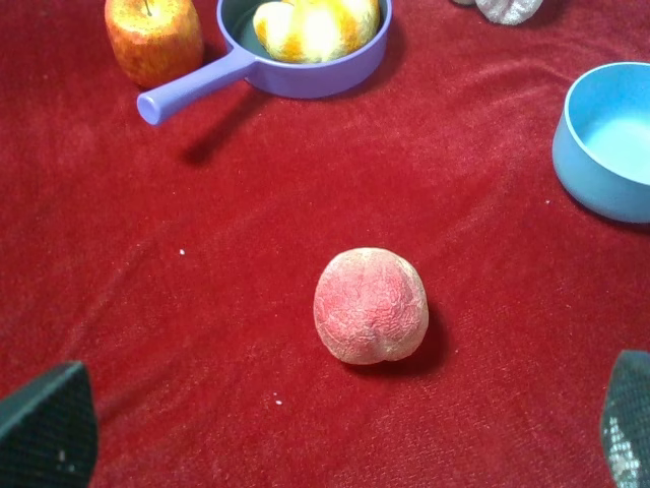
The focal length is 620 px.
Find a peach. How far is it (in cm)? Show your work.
Location: (371, 310)
Opposite edges: (362, 248), (377, 362)
Span in pixels = √((377 − 362)² + (362 − 248)²) = 115 px
Physical span ≈ 6.6 cm
Distance = focal length × physical span ÷ span in pixels = 620 × 6.6 ÷ 115 = 35.6 cm
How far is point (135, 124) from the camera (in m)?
0.499
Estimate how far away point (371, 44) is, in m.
0.498
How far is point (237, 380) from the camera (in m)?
0.380
